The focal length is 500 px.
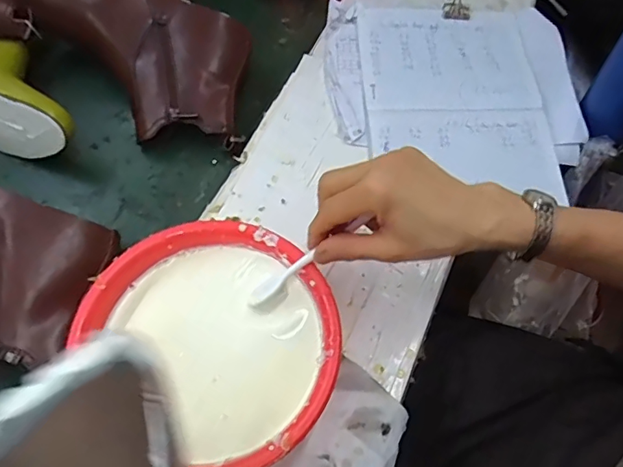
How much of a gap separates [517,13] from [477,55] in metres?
0.097

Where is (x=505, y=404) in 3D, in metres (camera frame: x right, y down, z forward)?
(0.183, 0.161, 0.456)

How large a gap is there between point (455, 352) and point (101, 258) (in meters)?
0.357

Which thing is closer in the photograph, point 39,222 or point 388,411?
point 388,411

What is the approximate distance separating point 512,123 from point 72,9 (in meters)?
0.497

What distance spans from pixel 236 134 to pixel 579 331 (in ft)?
2.184

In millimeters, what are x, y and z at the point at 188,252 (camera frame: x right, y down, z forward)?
(-102, 16, 431)

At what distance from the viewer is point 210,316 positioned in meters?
0.409

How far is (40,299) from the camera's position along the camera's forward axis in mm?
459

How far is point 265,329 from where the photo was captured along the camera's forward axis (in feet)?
1.318

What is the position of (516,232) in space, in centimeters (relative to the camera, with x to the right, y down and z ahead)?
(14.5, -0.1, 34.5)

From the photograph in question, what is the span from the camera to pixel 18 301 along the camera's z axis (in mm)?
453

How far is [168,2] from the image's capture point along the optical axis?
573 millimetres

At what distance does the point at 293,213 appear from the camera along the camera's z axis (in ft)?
1.667

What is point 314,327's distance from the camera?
1.312 feet

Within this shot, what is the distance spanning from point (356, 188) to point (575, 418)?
0.267 metres

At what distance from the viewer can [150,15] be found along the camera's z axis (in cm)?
57.4

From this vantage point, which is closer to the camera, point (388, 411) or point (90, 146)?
point (388, 411)

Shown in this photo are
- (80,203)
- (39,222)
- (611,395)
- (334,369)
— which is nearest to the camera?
(334,369)

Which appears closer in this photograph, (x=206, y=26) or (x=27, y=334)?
(x=27, y=334)

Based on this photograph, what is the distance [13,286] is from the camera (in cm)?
45.6

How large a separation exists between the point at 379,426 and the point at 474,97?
37.0 centimetres

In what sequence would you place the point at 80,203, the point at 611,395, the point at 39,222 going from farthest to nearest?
1. the point at 80,203
2. the point at 39,222
3. the point at 611,395
